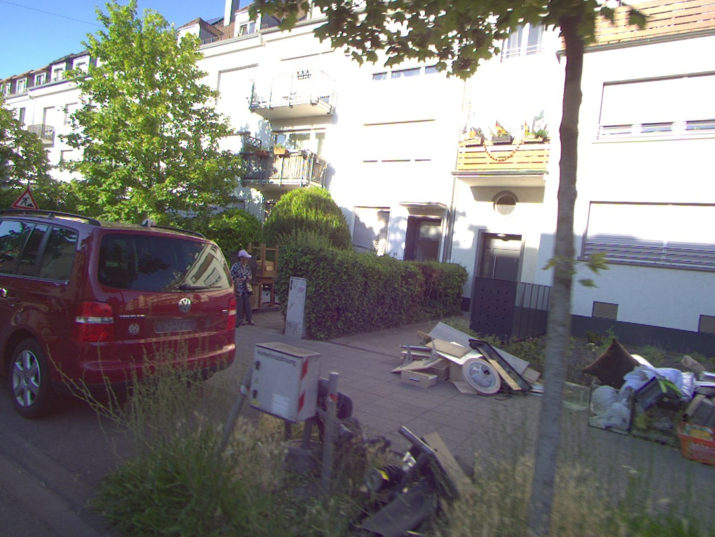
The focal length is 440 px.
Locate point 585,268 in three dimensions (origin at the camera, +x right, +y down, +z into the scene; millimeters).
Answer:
(1041, -2, 1960)

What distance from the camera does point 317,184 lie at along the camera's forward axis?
56.5 feet

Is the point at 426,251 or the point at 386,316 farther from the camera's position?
the point at 426,251

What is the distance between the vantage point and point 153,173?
14647mm

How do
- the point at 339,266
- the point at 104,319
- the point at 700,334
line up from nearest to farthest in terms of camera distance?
the point at 104,319 < the point at 339,266 < the point at 700,334

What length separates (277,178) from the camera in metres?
17.3

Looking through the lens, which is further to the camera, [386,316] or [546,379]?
[386,316]

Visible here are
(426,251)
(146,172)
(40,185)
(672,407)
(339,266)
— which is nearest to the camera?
(672,407)

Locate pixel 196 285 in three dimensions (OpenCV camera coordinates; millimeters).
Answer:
(-1490, 152, 4173)

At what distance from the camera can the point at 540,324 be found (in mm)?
11552

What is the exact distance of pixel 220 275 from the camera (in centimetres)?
445

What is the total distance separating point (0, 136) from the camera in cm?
1506

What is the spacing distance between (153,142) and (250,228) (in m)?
4.69

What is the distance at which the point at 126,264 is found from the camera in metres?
3.26

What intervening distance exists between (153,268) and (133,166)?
14767 mm

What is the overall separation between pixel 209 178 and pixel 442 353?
1147 cm

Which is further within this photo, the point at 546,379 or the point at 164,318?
the point at 546,379

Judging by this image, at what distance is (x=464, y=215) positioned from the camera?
1441 centimetres

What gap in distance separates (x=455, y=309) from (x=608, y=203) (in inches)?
194

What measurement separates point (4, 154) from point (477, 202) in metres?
22.9

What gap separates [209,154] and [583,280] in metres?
15.8

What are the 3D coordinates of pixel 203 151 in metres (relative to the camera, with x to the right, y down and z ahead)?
(-5.46, -4.00, 16.19)

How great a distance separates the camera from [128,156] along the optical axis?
46.0 feet
